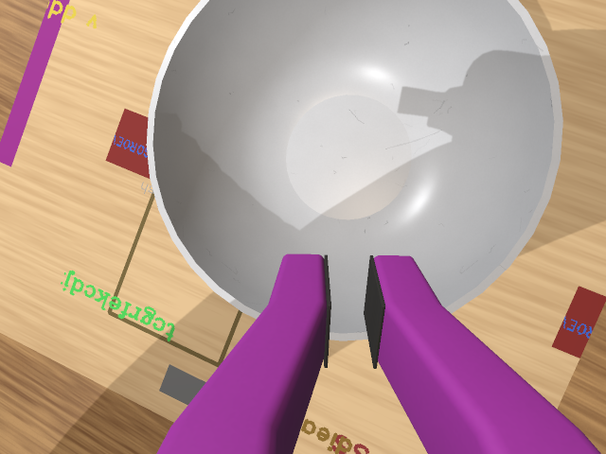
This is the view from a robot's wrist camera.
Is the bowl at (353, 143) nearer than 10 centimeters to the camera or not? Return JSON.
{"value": false}

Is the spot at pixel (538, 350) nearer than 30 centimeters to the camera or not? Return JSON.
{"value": true}

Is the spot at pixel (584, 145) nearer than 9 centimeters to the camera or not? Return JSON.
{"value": false}

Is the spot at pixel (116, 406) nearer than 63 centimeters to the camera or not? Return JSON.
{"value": true}

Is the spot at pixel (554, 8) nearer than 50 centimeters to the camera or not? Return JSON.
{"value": true}

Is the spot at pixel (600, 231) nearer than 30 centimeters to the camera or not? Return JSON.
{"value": true}

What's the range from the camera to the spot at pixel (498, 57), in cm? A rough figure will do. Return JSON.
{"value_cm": 18}

